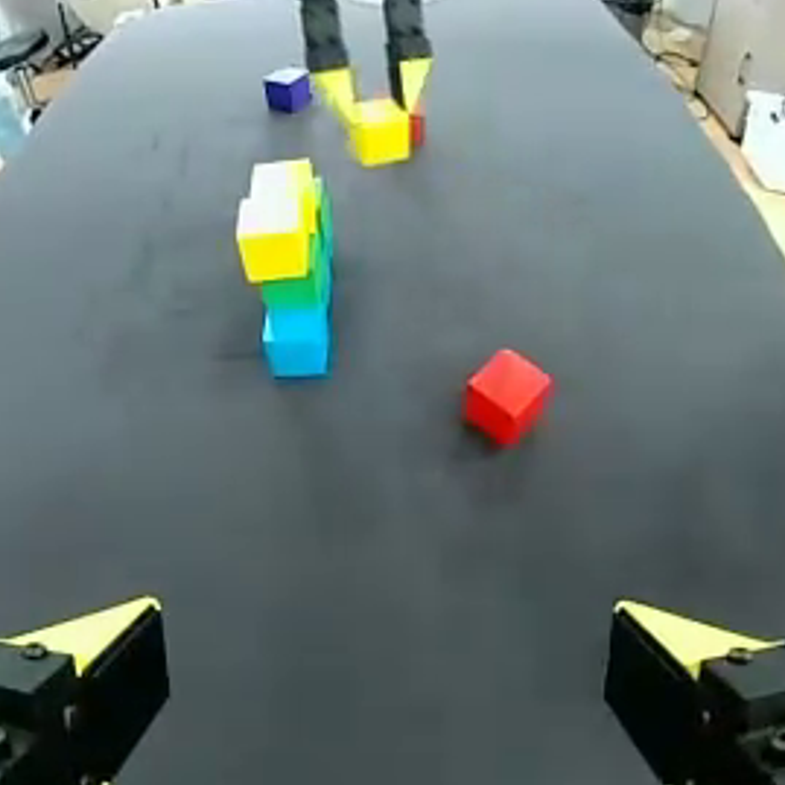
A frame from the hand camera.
<question>Looking at a see-through print of this image from the printed side, is the red cube located at x=509, y=389 to the right or left of the yellow cube located at x=275, y=243?</question>
<answer>Right.</answer>
<question>Suppose the red cube located at x=509, y=389 and the blue cube located at x=287, y=89 switched positions. On which side of the blue cube located at x=287, y=89 would the red cube located at x=509, y=389 then be, right or left?</question>
<answer>Left.</answer>
<question>With fake shallow focus locked on the nearest part of the scene, which of the yellow cube located at x=275, y=243 or the blue cube located at x=287, y=89 would look softer?</question>
<answer>The blue cube.</answer>
